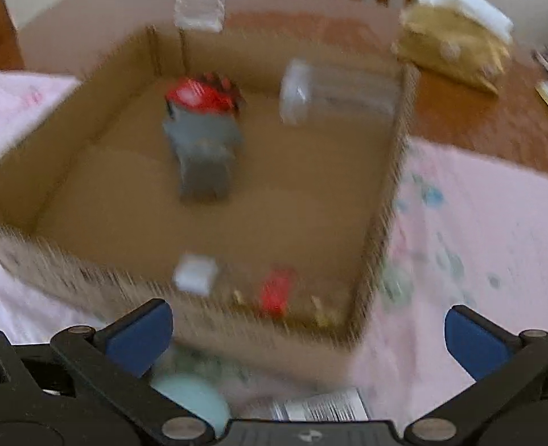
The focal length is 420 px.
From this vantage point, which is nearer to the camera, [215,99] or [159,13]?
[215,99]

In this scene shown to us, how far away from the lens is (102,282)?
0.657 ft

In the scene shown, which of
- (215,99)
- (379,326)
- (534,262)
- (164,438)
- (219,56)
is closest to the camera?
(164,438)

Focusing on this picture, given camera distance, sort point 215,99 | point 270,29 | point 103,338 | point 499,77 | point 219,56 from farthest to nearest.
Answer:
point 270,29 → point 499,77 → point 219,56 → point 215,99 → point 103,338

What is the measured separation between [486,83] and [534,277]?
241 mm

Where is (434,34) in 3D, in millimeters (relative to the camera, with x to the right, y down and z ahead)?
(172, -205, 405)

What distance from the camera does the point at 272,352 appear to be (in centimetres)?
19.8

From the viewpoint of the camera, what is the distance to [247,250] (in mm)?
274

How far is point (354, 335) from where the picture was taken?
17.5cm

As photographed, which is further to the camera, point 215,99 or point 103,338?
point 215,99

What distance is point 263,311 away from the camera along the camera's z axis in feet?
0.672

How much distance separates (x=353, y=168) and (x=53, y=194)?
0.237 m

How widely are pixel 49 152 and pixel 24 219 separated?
0.053 meters

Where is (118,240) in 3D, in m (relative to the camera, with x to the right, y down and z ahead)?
(-0.108, 0.012, 0.280)

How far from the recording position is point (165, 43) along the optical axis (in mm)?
366

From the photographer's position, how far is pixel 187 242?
279 millimetres

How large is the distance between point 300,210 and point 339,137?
85 millimetres

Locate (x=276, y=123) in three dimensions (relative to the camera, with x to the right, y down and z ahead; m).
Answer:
(0.002, -0.084, 0.355)

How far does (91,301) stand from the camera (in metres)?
0.233

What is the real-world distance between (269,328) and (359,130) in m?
0.219

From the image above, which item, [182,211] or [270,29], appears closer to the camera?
[182,211]

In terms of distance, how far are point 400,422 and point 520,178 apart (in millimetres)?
245

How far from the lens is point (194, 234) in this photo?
0.283m
